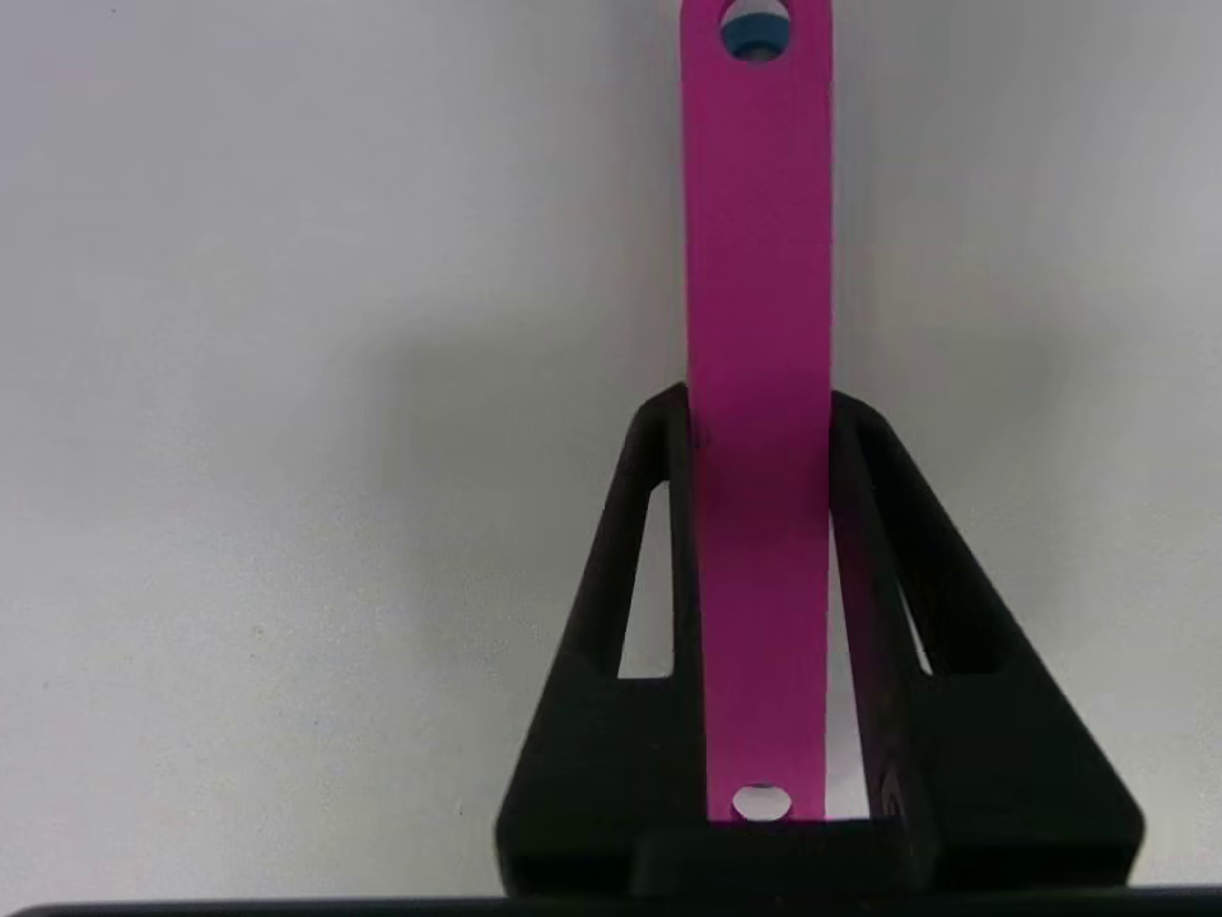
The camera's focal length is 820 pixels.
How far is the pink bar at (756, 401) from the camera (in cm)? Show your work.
Physical size ≈ 10.2 cm
Endpoints: (756, 61), (756, 782)
Size in pixels = 782 - 61 = 721 px
Distance from the camera = focal length * physical size / size in pixels = 820 * 10.2 / 721 = 11.6 cm
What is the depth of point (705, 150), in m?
0.102
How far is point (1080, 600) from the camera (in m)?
0.136
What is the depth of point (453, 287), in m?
0.122
